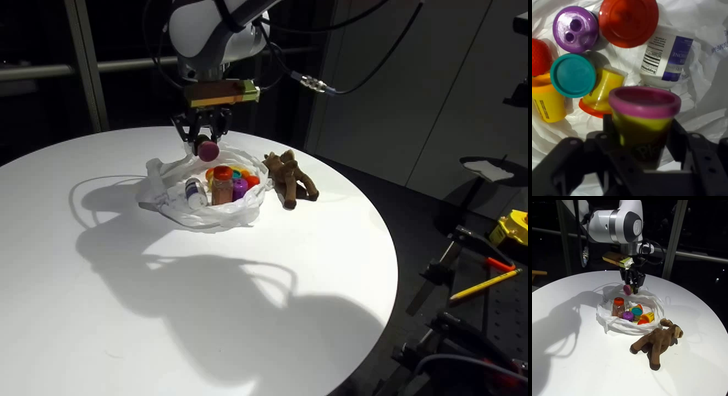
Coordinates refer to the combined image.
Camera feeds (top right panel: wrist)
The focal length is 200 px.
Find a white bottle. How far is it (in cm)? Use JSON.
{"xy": [664, 58], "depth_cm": 21.2}
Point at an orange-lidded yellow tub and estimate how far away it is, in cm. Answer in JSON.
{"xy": [549, 101], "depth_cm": 24.8}
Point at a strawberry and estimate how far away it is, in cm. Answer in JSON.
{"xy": [532, 57], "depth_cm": 22.9}
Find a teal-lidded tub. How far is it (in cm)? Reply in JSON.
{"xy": [573, 75], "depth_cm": 22.2}
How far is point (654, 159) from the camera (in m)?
0.146
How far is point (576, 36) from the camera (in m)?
0.194
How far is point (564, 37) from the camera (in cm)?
19.6
